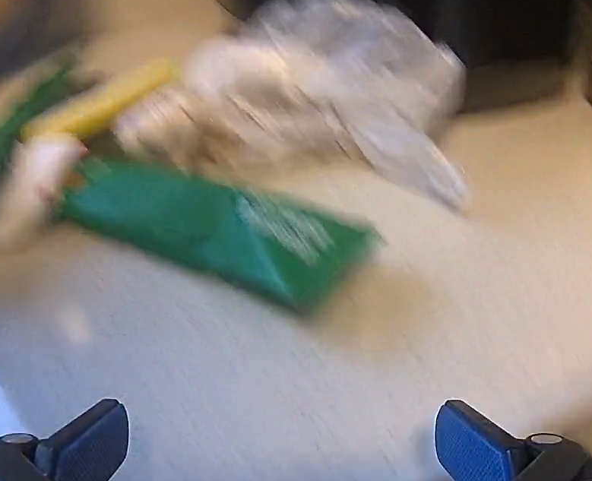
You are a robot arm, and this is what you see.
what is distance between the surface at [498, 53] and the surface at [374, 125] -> Best guess: 0.116 meters.
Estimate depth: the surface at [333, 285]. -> 0.236 meters.
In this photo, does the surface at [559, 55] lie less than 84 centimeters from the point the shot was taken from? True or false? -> true
